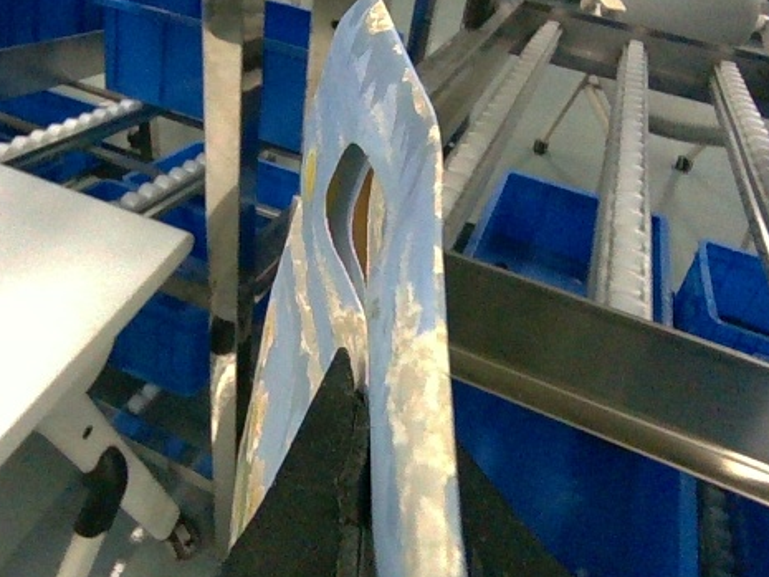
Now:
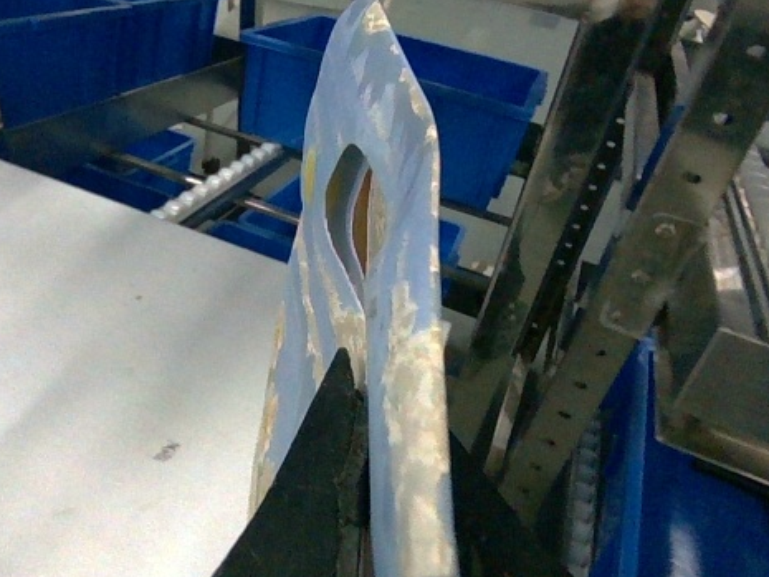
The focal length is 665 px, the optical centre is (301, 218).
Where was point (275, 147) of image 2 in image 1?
[134, 103]
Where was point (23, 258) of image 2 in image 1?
out of view
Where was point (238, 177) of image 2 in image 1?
[83, 127]
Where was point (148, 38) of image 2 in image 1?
[24, 3]
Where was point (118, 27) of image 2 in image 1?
out of view
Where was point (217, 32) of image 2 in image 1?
hidden
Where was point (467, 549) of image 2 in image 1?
on the gripper
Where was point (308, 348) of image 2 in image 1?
moved
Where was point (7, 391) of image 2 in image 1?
out of view
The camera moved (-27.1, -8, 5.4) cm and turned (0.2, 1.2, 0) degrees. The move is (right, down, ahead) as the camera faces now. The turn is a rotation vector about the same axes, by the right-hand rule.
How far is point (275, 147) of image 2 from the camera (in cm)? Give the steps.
Match in image 1: (134, 103)
Lens distortion: small
Corrected for the turn = (134, 103) rotated by (-0.2, -1.2, 0) degrees = (119, 105)
Parallax in x = 119 - 275 = -156 px
Pixels from centre = 119 - 301 = -182 px
Depth = (focal length * move right - pixels from centre * move ahead) / parallax = (665 * (-27.1) - (-182) * 5.4) / (-156) = (-18021.5 - (-982.8)) / (-156) = -17038.7 / (-156) = 109.2 cm
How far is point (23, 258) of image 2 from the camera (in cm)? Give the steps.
Match in image 1: out of view, so can't triangulate
Depth by eye ≈ 66.1 cm
